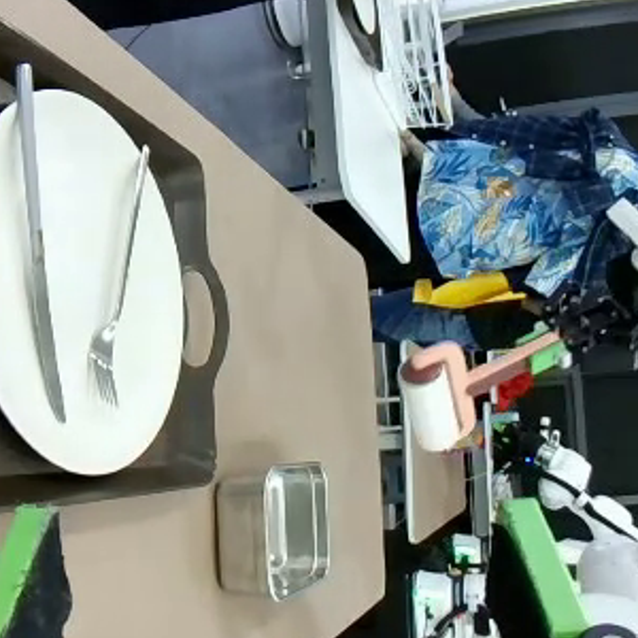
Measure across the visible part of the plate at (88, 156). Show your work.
True size ≈ 25.0 cm
Edges: (39, 92), (102, 472)
Size in the image = sqrt((102 - 39)^2 + (472 - 92)^2) = 385 px
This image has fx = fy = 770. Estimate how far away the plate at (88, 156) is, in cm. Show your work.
Distance from the camera = focal length * true size / size in the image = 770 * 25.0 / 385 = 50.0 cm
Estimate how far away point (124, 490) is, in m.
0.517
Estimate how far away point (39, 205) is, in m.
0.454
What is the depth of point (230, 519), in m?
0.675
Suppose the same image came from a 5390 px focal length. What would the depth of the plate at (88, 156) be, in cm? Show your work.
Distance from the camera = focal length * true size / size in the image = 5390 * 25.0 / 385 = 350.0 cm
